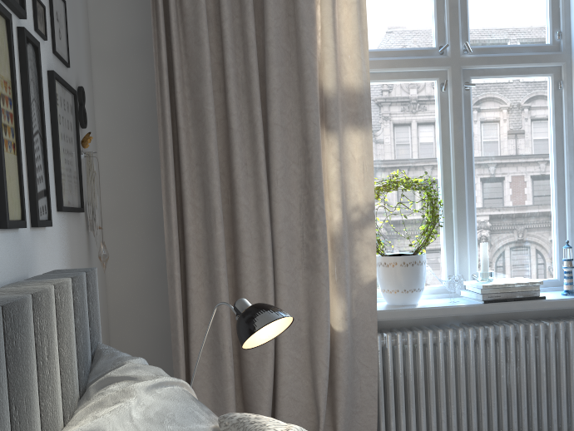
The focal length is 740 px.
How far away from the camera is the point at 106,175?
304 cm

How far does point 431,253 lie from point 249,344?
1513 mm

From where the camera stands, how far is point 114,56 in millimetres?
3042

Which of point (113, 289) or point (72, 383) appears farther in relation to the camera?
point (113, 289)

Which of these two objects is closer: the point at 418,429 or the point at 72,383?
the point at 72,383

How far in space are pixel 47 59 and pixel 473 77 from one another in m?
1.88

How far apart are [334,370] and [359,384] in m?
0.15

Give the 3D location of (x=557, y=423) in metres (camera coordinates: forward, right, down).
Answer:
(3.11, 1.16, 0.89)

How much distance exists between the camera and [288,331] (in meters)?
2.82

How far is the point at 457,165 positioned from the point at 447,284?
530 mm

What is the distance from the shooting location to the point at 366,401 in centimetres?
293

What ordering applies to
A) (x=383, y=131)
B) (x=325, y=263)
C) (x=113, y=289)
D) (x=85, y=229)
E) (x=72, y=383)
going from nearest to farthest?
(x=72, y=383) → (x=85, y=229) → (x=325, y=263) → (x=113, y=289) → (x=383, y=131)

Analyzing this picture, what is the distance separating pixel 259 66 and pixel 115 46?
611 mm

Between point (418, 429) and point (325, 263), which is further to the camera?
point (418, 429)

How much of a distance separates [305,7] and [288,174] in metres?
0.63

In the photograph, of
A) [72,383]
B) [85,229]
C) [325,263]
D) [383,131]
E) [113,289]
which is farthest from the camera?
[383,131]

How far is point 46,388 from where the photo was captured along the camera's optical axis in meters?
1.24

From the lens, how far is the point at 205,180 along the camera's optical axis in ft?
9.19

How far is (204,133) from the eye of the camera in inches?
110

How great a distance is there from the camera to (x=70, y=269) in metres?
1.79

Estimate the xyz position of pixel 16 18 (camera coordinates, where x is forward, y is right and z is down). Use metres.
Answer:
(1.88, -0.68, -0.49)

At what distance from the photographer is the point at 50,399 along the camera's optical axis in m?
1.26

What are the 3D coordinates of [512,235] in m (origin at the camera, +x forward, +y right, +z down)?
(3.32, 1.01, 0.09)
